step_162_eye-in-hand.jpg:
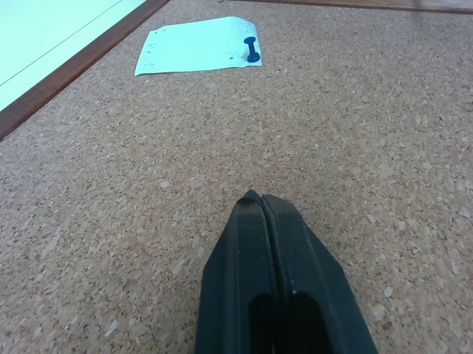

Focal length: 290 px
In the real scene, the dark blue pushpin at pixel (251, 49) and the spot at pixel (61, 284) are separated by 15.1 centimeters, point to point.
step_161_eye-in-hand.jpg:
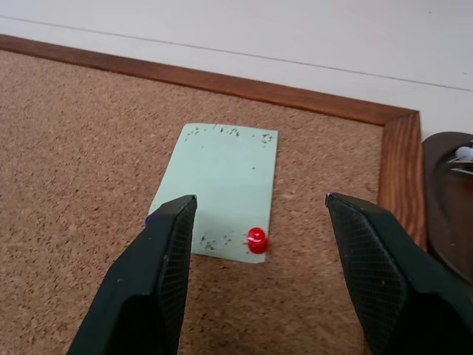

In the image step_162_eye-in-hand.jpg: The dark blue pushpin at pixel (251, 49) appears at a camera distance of 17.2 centimeters.
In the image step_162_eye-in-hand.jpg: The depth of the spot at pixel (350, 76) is 15.5 centimeters.
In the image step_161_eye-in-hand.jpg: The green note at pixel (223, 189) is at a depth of 13.2 centimeters.
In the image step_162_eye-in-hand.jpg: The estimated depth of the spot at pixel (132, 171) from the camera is 12.7 centimeters.
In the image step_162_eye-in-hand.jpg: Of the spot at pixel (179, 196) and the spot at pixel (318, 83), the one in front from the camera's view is the spot at pixel (179, 196).
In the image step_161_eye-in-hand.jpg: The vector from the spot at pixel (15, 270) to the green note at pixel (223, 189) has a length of 8.7 centimeters.
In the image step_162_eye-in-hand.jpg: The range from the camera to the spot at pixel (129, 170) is 12.7 centimeters.
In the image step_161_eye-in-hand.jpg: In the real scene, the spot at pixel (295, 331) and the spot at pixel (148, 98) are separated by 14.9 centimeters, point to point.
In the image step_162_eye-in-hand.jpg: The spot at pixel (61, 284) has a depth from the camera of 9.8 centimeters.
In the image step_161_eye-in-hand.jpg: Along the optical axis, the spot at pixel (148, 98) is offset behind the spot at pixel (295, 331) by 8.5 centimeters.
